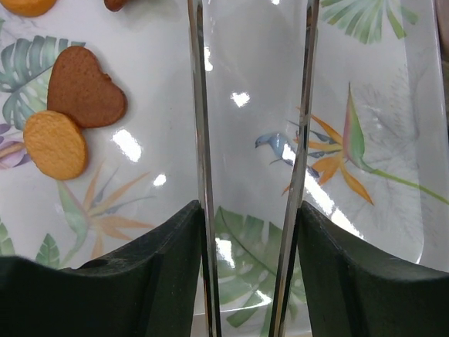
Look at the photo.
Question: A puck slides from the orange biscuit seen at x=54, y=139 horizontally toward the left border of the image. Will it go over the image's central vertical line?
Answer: no

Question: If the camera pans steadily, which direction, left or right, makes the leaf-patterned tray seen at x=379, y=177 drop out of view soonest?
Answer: left

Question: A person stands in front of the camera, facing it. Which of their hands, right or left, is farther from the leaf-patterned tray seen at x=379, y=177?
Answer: right

